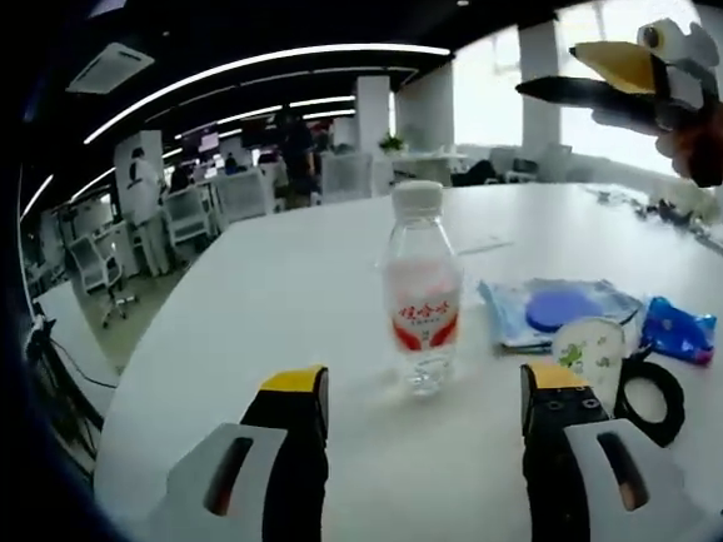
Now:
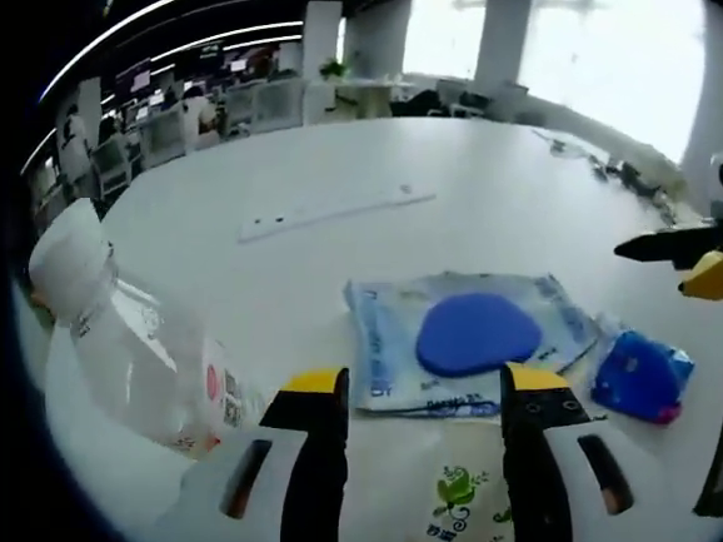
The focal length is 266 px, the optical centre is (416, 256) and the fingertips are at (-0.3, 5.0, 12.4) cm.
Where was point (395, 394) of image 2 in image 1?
[520, 340]
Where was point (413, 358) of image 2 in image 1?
[526, 323]
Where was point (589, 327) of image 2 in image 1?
[632, 302]
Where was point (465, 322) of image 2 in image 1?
[553, 304]
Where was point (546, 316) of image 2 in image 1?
[603, 300]
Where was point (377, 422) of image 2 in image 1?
[508, 359]
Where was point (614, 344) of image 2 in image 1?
[648, 308]
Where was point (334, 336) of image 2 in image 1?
[472, 317]
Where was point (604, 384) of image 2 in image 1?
[649, 337]
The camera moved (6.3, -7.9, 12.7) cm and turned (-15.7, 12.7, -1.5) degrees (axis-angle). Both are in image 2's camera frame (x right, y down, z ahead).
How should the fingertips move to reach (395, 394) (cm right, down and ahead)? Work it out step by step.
In image 1: (520, 340)
Lens distortion: small
Corrected for the turn = (520, 340) rotated by (15.7, -12.7, 1.5) degrees = (452, 263)
Parallax in y = 263 - 394 = -131 px
Pixels from centre = 263 - 256 = 7 px
Depth = (focal length × move down - pixels from centre × move ahead) / parallax = (266 × (-7.9) - 7 × 12.7) / (-131) = (-2101.4 - 88.9) / (-131) = -2190.3 / (-131) = 16.7 cm
Right of the camera ≈ -1.4 cm
Down from the camera ≈ 9.6 cm
Offset = (right, down, depth) - fingertips = (-1.4, 9.6, 16.7) - (-0.3, 5.0, 12.4) = (-1.1, 4.6, 4.3) cm
Would the fingertips close on that exact spot? no
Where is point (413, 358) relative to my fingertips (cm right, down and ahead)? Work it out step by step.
In image 1: (526, 323)
Lens distortion: small
Corrected for the turn = (526, 323) rotated by (15.7, -12.7, 1.5) degrees = (459, 249)
Parallax in y = 249 - 358 = -109 px
Pixels from centre = 249 - 256 = -7 px
Depth = (focal length × move down - pixels from centre × move ahead) / parallax = (266 × (-7.9) - (-7) × 12.7) / (-109) = (-2101.4 - (-88.9)) / (-109) = -2012.5 / (-109) = 18.5 cm
Right of the camera ≈ -0.2 cm
Down from the camera ≈ 7.4 cm
Offset = (right, down, depth) - fingertips = (-0.2, 7.4, 18.5) - (-0.3, 5.0, 12.4) = (0.1, 2.4, 6.1) cm
Would the fingertips close on that exact spot? no
